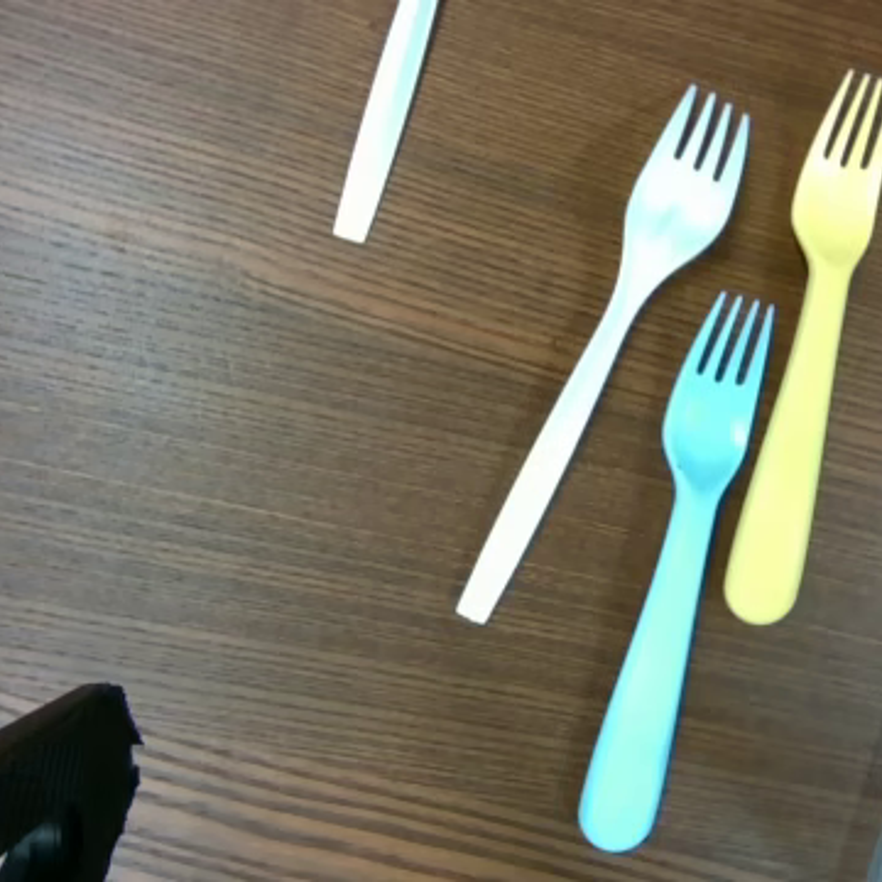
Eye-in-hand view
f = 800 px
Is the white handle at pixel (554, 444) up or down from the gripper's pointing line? Down.
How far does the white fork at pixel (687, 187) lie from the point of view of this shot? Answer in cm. 22.0 cm.
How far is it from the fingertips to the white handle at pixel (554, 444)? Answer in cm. 13.5 cm.
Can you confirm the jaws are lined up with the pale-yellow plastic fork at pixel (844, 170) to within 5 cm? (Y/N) N.
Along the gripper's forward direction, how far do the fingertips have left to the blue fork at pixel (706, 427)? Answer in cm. 13.6 cm.
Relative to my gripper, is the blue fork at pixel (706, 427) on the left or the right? Right.
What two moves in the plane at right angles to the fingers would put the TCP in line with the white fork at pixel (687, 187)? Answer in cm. Right: 4.8 cm, up: 3.9 cm.
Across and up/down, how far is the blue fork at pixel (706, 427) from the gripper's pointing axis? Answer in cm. Right: 5.5 cm, down: 2.4 cm.
